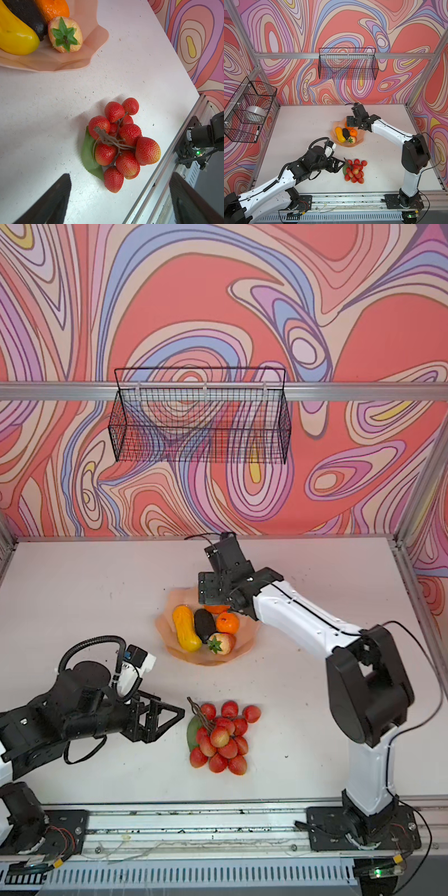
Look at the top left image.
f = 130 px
(1) Robot self-check: advance 60mm in gripper direction; still short of the woody stem at (107, 138)? Return a boolean.
Solution: true
(2) Which direction and how far sideways to align the fingertips with the woody stem at (107, 138)? No need to be exact.
Solution: left by 14mm
